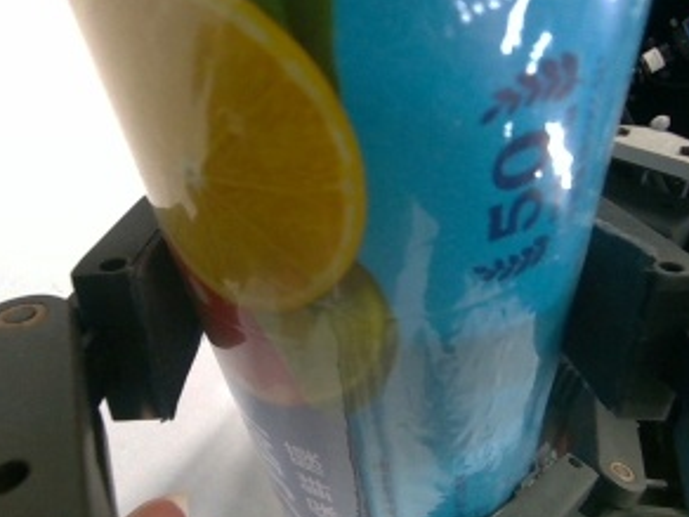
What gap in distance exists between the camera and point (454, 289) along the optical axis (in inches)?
2.68

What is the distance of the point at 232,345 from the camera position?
85 millimetres

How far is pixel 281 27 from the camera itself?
51 millimetres

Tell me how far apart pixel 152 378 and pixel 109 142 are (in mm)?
205

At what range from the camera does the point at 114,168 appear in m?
0.246

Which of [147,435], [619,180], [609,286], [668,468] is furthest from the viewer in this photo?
[147,435]

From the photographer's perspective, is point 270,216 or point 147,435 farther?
point 147,435

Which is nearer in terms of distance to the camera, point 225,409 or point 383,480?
point 383,480

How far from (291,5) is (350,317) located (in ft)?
0.128

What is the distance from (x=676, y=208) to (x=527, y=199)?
12.0 centimetres

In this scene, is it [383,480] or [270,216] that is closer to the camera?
[270,216]

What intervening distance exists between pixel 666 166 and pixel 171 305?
0.156m

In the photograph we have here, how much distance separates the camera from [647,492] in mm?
113

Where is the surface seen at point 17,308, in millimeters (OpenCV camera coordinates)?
(-48, 7, 75)

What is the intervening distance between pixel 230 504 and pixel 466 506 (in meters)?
0.134

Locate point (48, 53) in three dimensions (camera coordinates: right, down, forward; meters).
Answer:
(-0.143, -0.099, 0.246)

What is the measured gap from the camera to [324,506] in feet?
0.320

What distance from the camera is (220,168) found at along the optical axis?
6.2cm

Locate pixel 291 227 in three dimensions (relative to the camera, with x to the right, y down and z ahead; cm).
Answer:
(-0.7, -0.4, 6.4)

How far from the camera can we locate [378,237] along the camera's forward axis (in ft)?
0.206

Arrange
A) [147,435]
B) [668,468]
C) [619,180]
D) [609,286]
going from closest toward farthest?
[609,286] → [668,468] → [619,180] → [147,435]

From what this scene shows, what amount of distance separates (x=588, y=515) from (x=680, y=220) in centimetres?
9.1

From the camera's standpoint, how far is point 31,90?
0.740 feet
